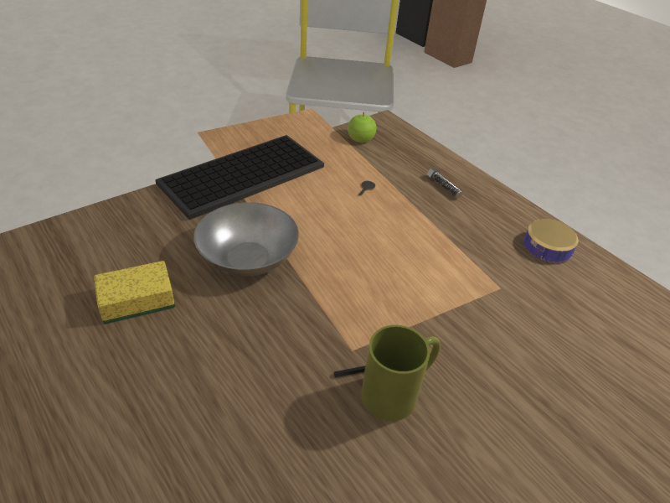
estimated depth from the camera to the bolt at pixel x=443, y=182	1.09 m
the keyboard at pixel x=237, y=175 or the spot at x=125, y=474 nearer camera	the spot at x=125, y=474
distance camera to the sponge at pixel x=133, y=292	0.79 m
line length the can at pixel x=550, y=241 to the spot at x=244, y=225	0.52 m
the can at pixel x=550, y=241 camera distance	0.94 m
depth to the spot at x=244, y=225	0.95 m
